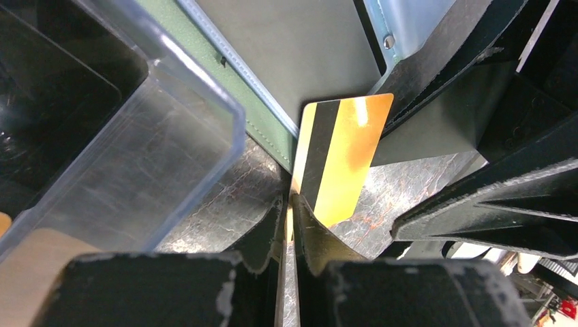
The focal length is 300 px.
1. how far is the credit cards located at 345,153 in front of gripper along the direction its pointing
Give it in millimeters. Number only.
18
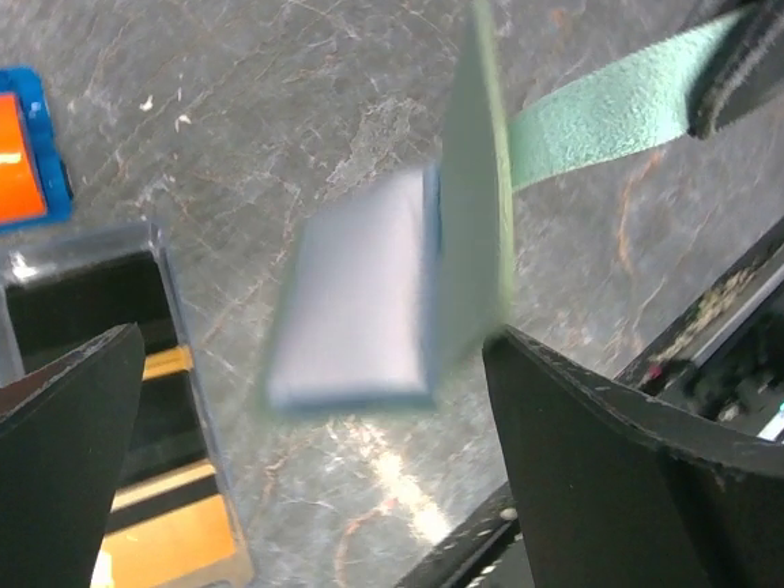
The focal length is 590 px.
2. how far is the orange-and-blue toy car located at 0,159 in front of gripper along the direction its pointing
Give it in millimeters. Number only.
139
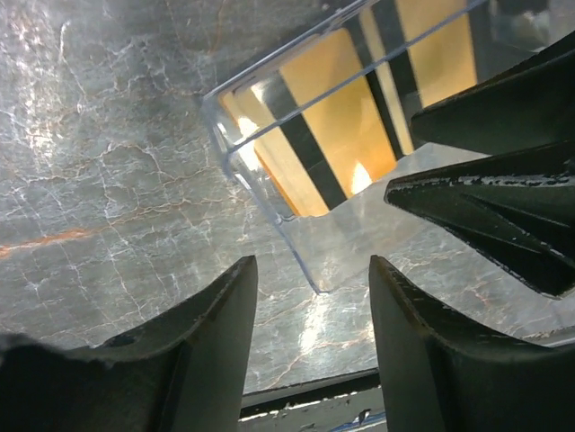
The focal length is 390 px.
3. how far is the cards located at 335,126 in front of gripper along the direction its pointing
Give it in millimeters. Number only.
81
